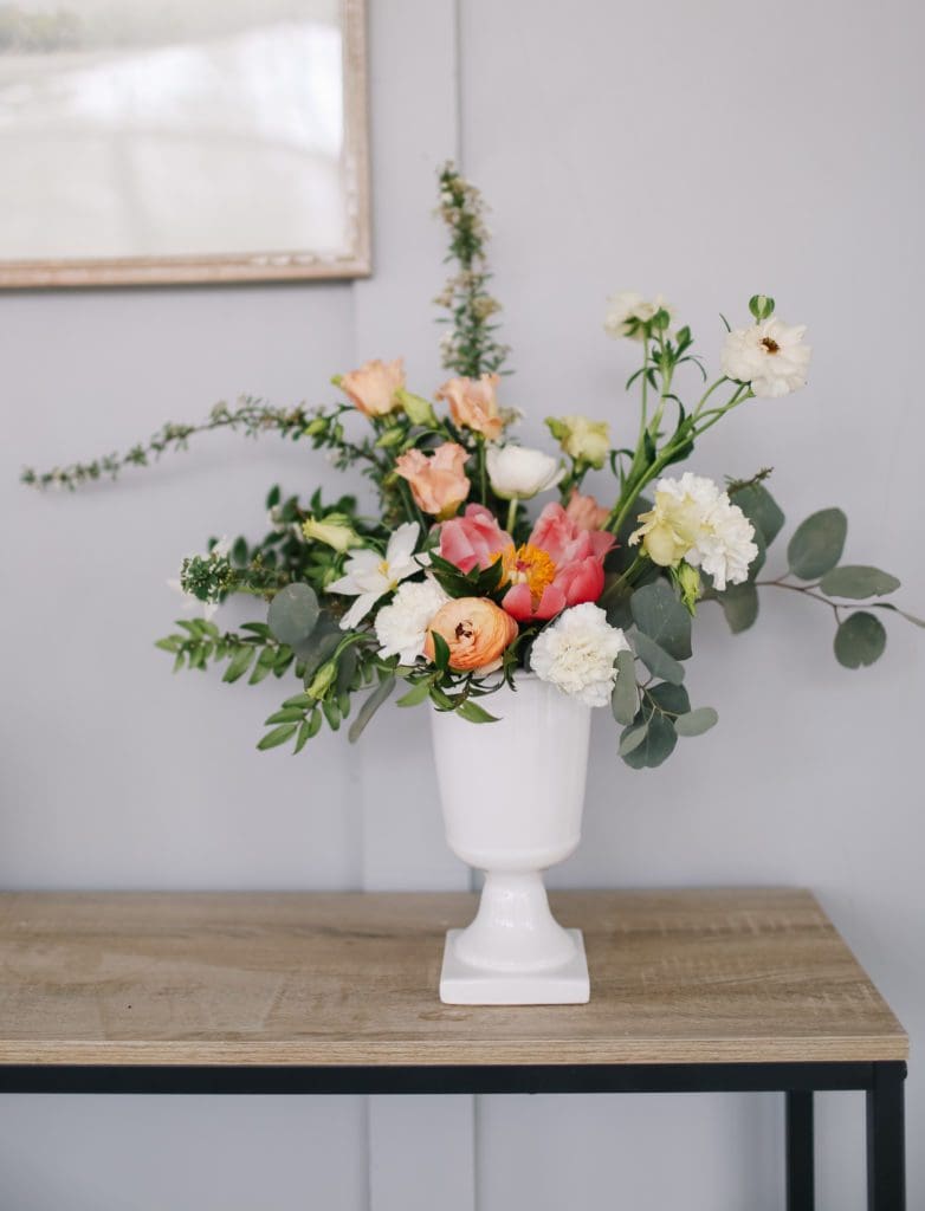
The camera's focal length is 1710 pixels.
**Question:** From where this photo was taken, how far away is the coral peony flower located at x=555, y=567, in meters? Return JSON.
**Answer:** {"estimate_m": 1.113}

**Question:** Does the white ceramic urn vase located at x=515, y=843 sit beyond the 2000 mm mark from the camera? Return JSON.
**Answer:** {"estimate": false}

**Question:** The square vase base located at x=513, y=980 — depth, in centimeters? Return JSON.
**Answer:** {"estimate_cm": 114.3}

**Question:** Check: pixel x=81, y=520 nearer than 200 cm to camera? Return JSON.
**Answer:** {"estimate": true}

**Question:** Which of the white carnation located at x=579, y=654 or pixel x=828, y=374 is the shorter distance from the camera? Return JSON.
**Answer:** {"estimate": "white carnation located at x=579, y=654"}

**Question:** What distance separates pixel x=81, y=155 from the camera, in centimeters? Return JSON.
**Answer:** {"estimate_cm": 136.6}

